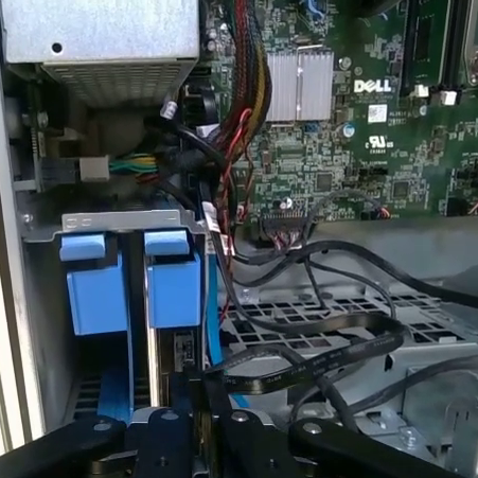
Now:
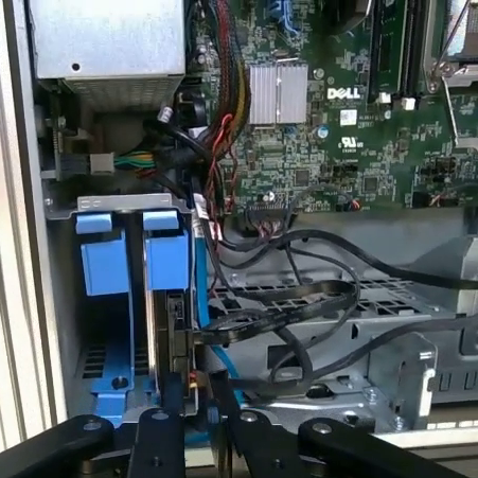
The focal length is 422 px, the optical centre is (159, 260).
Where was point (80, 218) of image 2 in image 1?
[65, 241]
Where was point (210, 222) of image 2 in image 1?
[222, 235]
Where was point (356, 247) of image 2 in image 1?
[384, 260]
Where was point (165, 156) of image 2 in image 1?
[170, 159]
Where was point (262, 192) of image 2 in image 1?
[278, 198]
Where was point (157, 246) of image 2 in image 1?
[162, 275]
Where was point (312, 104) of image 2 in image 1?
[336, 98]
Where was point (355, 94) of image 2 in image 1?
[386, 87]
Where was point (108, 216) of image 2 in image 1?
[101, 238]
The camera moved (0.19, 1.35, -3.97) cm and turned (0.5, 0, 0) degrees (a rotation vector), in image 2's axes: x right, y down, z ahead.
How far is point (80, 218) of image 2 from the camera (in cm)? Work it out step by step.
Same point in image 1: (65, 241)
Lens distortion: small
With the camera's turn undone = (65, 241) rotated by (-0.5, 0, 0) degrees = (65, 245)
Shift in y = 245 - 218 = 27 px
Pixels from centre = 245 - 260 = -15 px
Depth = (focal length × move down - pixels from centre × move ahead) / shift = (422 × 1.35 - (-15) × (-3.97)) / 27 = (569.7 - 59.55) / 27 = 510.15 / 27 = 18.9 cm
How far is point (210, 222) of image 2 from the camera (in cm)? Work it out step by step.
Same point in image 1: (222, 235)
Lens distortion: small
With the camera's turn undone = (222, 235) rotated by (-0.5, 0, 0) degrees = (222, 239)
Shift in y = 239 - 222 = 17 px
Pixels from centre = 239 - 260 = -21 px
Depth = (focal length × move down - pixels from centre × move ahead) / shift = (422 × 1.35 - (-21) × (-3.97)) / 17 = (569.7 - 83.37) / 17 = 486.33 / 17 = 28.6 cm
